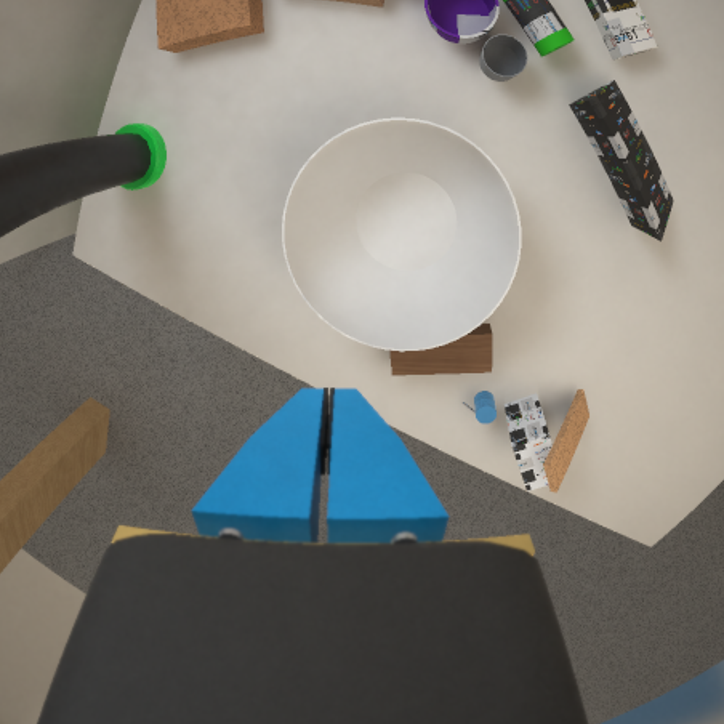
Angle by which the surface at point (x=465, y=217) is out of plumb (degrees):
48°
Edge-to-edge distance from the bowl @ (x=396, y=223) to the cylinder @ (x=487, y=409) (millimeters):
138 mm
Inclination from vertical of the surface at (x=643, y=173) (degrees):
40°
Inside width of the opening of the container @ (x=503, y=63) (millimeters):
44 mm
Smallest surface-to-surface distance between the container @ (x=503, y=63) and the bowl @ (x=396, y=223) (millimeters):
85 mm
